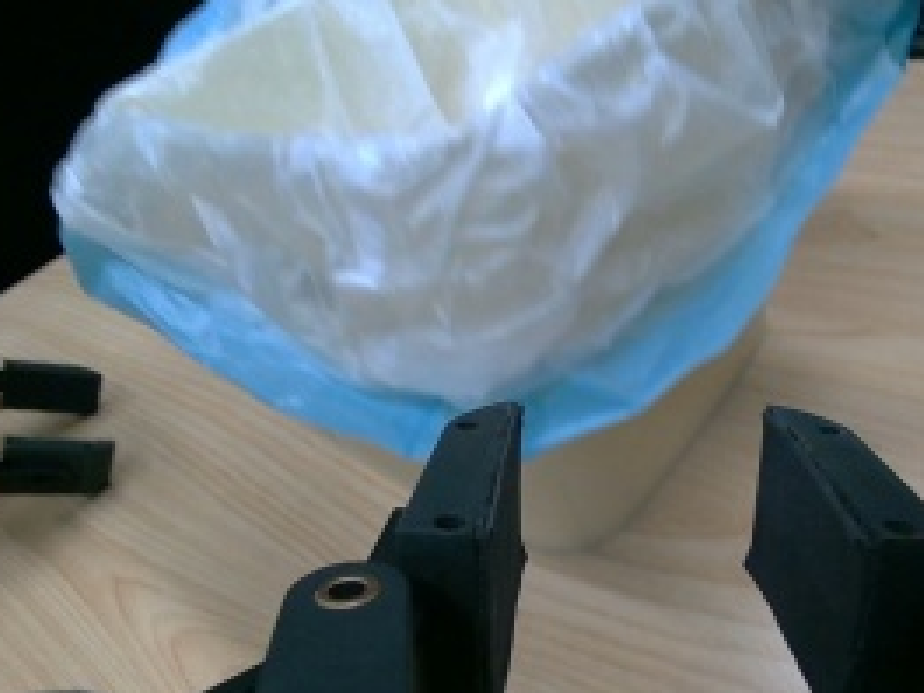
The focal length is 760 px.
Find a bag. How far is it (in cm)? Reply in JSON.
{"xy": [439, 204], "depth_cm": 14.3}
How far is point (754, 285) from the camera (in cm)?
19.9
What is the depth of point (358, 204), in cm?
14.8
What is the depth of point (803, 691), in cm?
20.1
